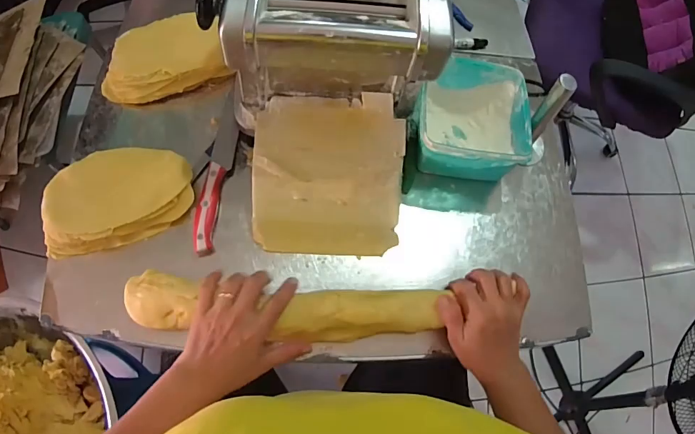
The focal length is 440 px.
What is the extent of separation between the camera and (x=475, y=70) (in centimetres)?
53.8

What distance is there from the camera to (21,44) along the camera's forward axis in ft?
2.12

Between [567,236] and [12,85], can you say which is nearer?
[567,236]

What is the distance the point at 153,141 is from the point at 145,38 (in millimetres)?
148

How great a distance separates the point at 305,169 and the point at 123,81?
0.29 metres

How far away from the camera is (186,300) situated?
0.43 meters

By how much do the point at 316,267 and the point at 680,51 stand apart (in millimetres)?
924

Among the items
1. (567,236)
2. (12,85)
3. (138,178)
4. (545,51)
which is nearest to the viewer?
(138,178)

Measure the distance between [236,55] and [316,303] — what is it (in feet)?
0.83

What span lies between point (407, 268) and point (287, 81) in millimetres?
263

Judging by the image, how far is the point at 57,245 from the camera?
0.46m

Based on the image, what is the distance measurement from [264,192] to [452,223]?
0.774ft

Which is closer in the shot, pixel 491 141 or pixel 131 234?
pixel 131 234

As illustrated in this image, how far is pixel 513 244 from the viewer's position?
1.759 ft

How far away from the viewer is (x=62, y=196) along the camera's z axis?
453 millimetres

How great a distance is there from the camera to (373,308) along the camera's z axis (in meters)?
0.44

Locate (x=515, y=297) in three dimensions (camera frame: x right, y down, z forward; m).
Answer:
(0.190, 0.097, 0.472)

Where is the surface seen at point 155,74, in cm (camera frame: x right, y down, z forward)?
(-25.8, -18.1, 52.1)

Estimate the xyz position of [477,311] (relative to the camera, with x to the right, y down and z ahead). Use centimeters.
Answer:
(13.6, 10.3, 44.6)

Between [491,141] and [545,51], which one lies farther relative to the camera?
[545,51]

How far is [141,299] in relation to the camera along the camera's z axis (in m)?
0.43

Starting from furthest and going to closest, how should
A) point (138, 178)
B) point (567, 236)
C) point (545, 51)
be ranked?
point (545, 51) → point (567, 236) → point (138, 178)

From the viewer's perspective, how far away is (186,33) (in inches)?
21.18
